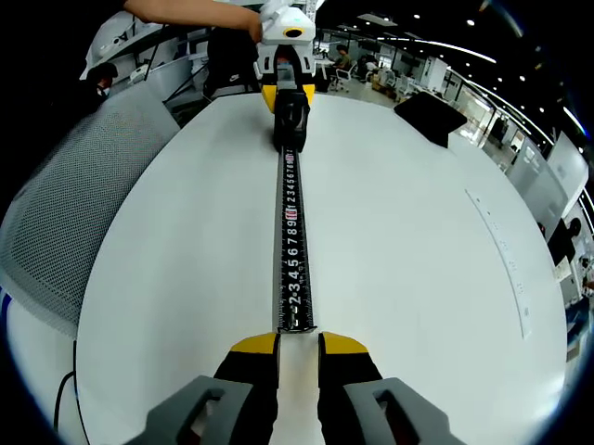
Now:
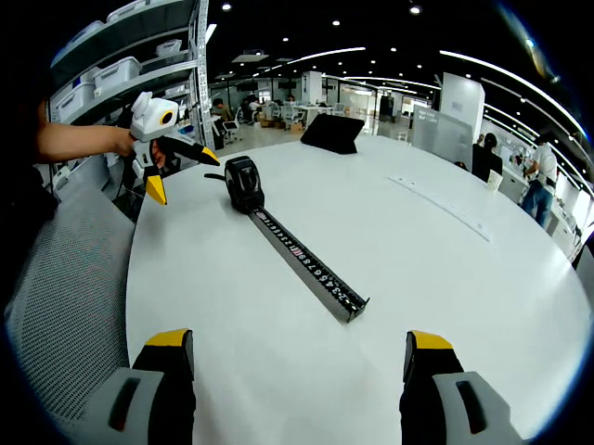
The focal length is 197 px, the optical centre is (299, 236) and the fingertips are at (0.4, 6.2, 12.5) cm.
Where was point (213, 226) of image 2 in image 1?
[241, 153]
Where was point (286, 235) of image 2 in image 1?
[295, 190]
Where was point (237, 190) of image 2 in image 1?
[278, 123]
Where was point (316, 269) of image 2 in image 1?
[293, 246]
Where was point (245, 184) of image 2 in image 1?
[285, 118]
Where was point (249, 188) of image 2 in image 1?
[289, 125]
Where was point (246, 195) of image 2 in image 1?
[286, 131]
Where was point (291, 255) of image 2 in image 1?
[281, 215]
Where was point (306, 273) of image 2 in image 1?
[280, 244]
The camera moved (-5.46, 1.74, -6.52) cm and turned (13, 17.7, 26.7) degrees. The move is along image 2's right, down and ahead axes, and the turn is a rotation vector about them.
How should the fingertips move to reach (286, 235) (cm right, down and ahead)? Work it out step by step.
Same point in image 1: (295, 190)
Lens distortion: small
Without the rotation = (295, 190) rotated by (-13, -17.7, -26.7) degrees = (223, 254)
Disparity in x = 223 - 286 = -63 px
Pixels from centre = 223 - 299 = -76 px
Depth = (focal length · move right - pixels from centre · move ahead) / disparity = (197 · (-5.46) - (-76) · (-6.52)) / (-63) = (-1075.62 - 495.52) / (-63) = -1571.14 / (-63) = 24.9 cm
Right of the camera = (x - centre x) · depth / focal length = (286 - 299) · 24.9 / 197 = -1.6 cm
Down from the camera = (y - centre y) · depth / focal length = (235 - 236) · 24.9 / 197 = -0.1 cm
Offset = (right, down, depth) - fingertips = (-1.6, -0.1, 24.9) - (0.4, 6.2, 12.5) = (-2.0, -6.3, 12.4) cm
Would the fingertips close on that exact spot? no
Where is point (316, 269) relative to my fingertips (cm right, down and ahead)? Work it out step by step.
Same point in image 1: (293, 246)
Lens distortion: small
Without the rotation = (293, 246) rotated by (-13, -17.7, -26.7) degrees = (247, 309)
Disparity in x = 247 - 316 = -69 px
Pixels from centre = 247 - 299 = -52 px
Depth = (focal length · move right - pixels from centre · move ahead) / disparity = (197 · (-5.46) - (-52) · (-6.52)) / (-69) = (-1075.62 - 339.04) / (-69) = -1414.66 / (-69) = 20.5 cm
Right of the camera = (x - centre x) · depth / focal length = (316 - 299) · 20.5 / 197 = 1.8 cm
Down from the camera = (y - centre y) · depth / focal length = (269 - 236) · 20.5 / 197 = 3.4 cm
Offset = (right, down, depth) - fingertips = (1.8, 3.4, 20.5) - (0.4, 6.2, 12.5) = (1.4, -2.8, 8.0) cm
Would the fingertips close on that exact spot? no
